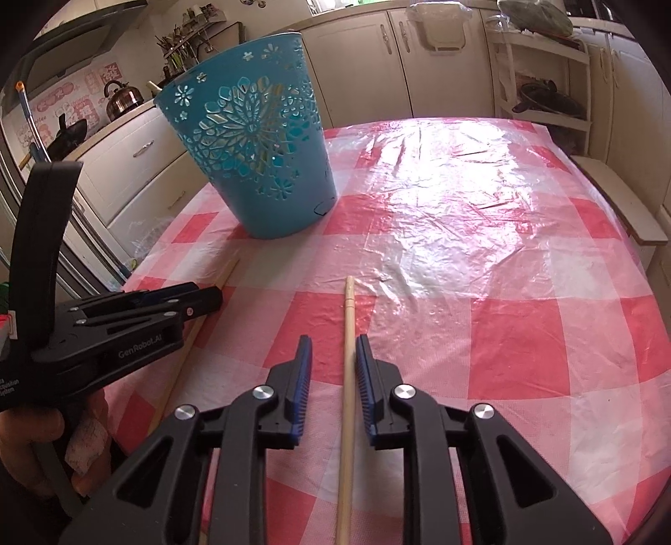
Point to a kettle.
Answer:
(122, 99)

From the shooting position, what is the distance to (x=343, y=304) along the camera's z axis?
0.509ft

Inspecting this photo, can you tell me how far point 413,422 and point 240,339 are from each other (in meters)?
0.127

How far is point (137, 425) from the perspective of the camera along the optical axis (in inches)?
4.94

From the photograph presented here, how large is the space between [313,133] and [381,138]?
0.180 meters

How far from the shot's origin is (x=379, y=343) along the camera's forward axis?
131mm

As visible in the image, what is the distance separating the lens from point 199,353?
0.522 ft

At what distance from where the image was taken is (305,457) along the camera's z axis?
9.9 cm

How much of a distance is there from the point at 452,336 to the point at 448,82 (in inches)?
43.78

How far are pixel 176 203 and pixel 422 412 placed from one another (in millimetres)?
1403

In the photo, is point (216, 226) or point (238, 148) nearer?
point (238, 148)

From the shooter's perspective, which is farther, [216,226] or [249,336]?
[216,226]

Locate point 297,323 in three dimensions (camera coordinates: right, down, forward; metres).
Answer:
(-0.023, 0.026, 0.155)

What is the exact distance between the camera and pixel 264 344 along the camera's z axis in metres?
0.151

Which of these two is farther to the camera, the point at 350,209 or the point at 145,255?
the point at 145,255

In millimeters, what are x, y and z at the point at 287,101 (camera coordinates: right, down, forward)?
(-33, -124, 144)

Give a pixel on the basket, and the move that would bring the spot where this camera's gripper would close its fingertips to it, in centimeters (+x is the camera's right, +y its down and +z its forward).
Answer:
(256, 159), offset (-5.7, -12.2, 3.2)

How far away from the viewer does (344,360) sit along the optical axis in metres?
0.129

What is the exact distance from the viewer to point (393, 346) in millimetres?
127
